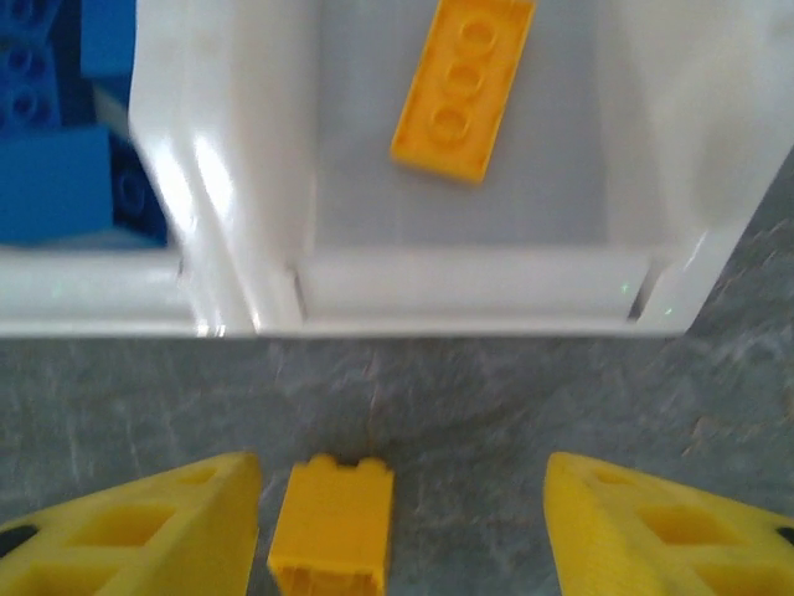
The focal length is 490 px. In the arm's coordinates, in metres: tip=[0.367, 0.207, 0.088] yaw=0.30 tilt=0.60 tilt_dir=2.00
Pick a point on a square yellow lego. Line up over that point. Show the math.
Square yellow lego: pixel (329, 546)
Spot straight below the gripper: (421, 429)
Error right in the picture ≈ -0.023 m
Error up in the picture ≈ -0.028 m
Picture right, in the arm's axes = (cos(yaw), sin(yaw)) = (cos(0.30), sin(0.30)) = (0.955, 0.296)
Picture up, in the arm's axes = (-sin(yaw), cos(yaw)) = (-0.296, 0.955)
Move = error right × picture right + error up × picture up = -0.023 × (0.955, 0.296) + (-0.028) × (-0.296, 0.955) = (-0.014, -0.034) m
Target = tip + move = (0.367, 0.207) + (-0.014, -0.034) = (0.353, 0.173) m
Distance to move = √((-0.014)² + (-0.034)²) = 0.037 m
Lined up already (within 0.02 m)? 0.037 ≥ 0.02, so no
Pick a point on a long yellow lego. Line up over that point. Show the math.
Long yellow lego: pixel (448, 129)
Spot straight below the gripper: (421, 429)
Error right in the picture ≈ 0.011 m
Error up in the picture ≈ 0.098 m
Picture right, in the arm's axes = (cos(yaw), sin(yaw)) = (cos(0.30), sin(0.30)) = (0.955, 0.296)
Picture up, in the arm's axes = (-sin(yaw), cos(yaw)) = (-0.296, 0.955)
Move = error right × picture right + error up × picture up = 0.011 × (0.955, 0.296) + 0.098 × (-0.296, 0.955) = (-0.019, 0.097) m
Target = tip + move = (0.367, 0.207) + (-0.019, 0.097) = (0.348, 0.304) m
Distance to move = √((-0.019)² + 0.097²) = 0.099 m
Lined up already (within 0.02 m)? 0.099 ≥ 0.02, so no
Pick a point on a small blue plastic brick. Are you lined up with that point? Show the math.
Small blue plastic brick: pixel (56, 195)
Spot straight below the gripper: (421, 429)
Error right in the picture ≈ -0.105 m
Error up in the picture ≈ 0.070 m
Picture right, in the arm's axes = (cos(yaw), sin(yaw)) = (cos(0.30), sin(0.30)) = (0.955, 0.296)
Picture up, in the arm's axes = (-sin(yaw), cos(yaw)) = (-0.296, 0.955)
Move = error right × picture right + error up × picture up = -0.105 × (0.955, 0.296) + 0.070 × (-0.296, 0.955) = (-0.121, 0.036) m
Target = tip + move = (0.367, 0.207) + (-0.121, 0.036) = (0.246, 0.243) m
Distance to move = √((-0.121)² + 0.036²) = 0.126 m
Lined up (within 0.02 m)? 0.126 ≥ 0.02, so no
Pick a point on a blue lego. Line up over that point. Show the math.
Blue lego: pixel (108, 21)
Spot straight below the gripper: (421, 429)
Error right in the picture ≈ -0.093 m
Error up in the picture ≈ 0.125 m
Picture right, in the arm's axes = (cos(yaw), sin(yaw)) = (cos(0.30), sin(0.30)) = (0.955, 0.296)
Picture up, in the arm's axes = (-sin(yaw), cos(yaw)) = (-0.296, 0.955)
Move = error right × picture right + error up × picture up = -0.093 × (0.955, 0.296) + 0.125 × (-0.296, 0.955) = (-0.126, 0.092) m
Target = tip + move = (0.367, 0.207) + (-0.126, 0.092) = (0.241, 0.299) m
Distance to move = √((-0.126)² + 0.092²) = 0.156 m
Lined up already (within 0.02 m)? 0.156 ≥ 0.02, so no
